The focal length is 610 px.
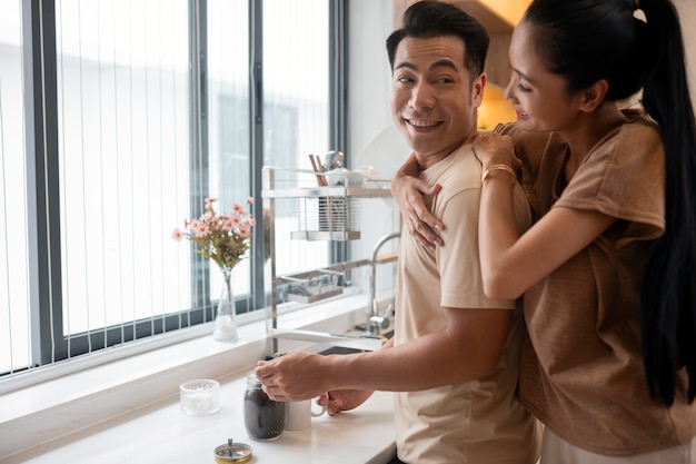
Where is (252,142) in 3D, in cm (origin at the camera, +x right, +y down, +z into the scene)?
(-37, -34, 235)

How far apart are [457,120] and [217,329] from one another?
114 centimetres

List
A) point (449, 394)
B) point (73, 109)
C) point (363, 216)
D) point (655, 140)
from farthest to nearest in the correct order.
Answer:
point (363, 216)
point (73, 109)
point (449, 394)
point (655, 140)

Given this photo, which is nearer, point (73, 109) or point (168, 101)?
point (73, 109)

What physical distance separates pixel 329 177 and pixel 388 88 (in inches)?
47.8

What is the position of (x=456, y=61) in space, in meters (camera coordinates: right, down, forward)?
(0.20, -0.31, 1.12)

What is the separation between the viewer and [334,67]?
2838 mm

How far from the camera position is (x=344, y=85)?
2.88 metres

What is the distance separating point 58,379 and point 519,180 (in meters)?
1.25

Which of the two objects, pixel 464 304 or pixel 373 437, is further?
pixel 373 437

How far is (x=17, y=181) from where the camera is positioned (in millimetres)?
1549

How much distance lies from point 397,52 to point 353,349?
1.22 m

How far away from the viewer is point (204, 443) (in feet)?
4.33

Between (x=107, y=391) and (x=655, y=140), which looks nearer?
(x=655, y=140)

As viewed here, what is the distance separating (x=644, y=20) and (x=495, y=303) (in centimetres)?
50

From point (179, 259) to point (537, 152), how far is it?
130cm

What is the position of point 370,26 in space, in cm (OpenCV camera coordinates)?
(11, -96, 283)

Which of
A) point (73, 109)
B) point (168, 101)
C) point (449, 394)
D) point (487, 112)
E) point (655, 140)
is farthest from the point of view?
point (487, 112)

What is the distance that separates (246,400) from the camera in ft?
4.36

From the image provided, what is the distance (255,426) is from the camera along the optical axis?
132 centimetres

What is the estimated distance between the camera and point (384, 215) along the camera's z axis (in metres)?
2.84

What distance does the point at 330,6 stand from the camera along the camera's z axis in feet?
9.22

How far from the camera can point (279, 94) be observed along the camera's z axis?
2.49 metres
